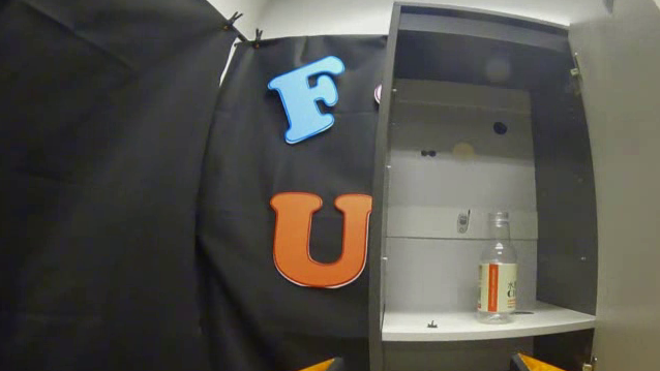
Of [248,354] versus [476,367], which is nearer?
[476,367]

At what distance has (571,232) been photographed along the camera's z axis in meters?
0.453

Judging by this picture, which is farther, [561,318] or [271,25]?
[271,25]

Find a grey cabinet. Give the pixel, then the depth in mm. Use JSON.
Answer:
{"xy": [399, 182], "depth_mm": 683}

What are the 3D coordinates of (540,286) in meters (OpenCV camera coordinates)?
(0.429, 0.242, 0.556)

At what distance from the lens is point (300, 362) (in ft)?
2.663

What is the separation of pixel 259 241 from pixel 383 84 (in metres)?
0.627

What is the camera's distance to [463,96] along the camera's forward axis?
0.708m

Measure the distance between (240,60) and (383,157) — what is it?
0.914 m

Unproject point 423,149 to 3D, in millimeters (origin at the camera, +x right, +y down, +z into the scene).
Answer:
(199, -91, 692)

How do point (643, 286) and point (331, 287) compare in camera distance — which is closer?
point (643, 286)

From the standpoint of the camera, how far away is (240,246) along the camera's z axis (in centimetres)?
91.7

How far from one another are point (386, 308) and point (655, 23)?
0.732 meters

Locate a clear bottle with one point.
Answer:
(498,271)

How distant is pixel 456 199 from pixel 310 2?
1714mm

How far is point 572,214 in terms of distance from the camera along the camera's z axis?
17.85 inches

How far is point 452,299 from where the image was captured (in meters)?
0.606

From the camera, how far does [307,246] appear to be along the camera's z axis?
87.4cm

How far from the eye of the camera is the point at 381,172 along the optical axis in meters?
0.427
